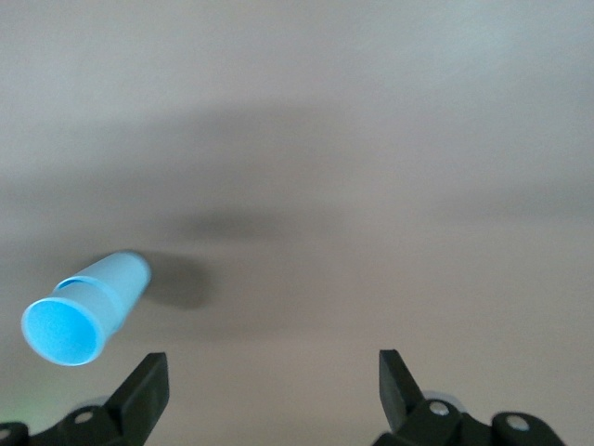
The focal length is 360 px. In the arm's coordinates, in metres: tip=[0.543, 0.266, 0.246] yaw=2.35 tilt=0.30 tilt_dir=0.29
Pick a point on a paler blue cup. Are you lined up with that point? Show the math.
Paler blue cup: pixel (69, 325)
Going straight down, the gripper lands at: (318, 197)
Gap right in the picture ~ -0.232 m
Gap up in the picture ~ -0.100 m
Picture right, in the arm's axes = (cos(yaw), sin(yaw)) = (cos(2.35), sin(2.35)) = (-0.703, 0.711)
Picture up, in the arm's axes = (-sin(yaw), cos(yaw)) = (-0.711, -0.703)
Move = gap right * picture right + gap up * picture up = -0.232 * (-0.703, 0.711) + (-0.100) * (-0.711, -0.703) = (0.234, -0.095) m
Goal = tip + move = (0.543, 0.266) + (0.234, -0.095) = (0.777, 0.171) m
Length of the move = sqrt(0.234**2 + (-0.095)**2) = 0.253 m
Lined up (within 0.02 m)? 0.253 >= 0.02, so no
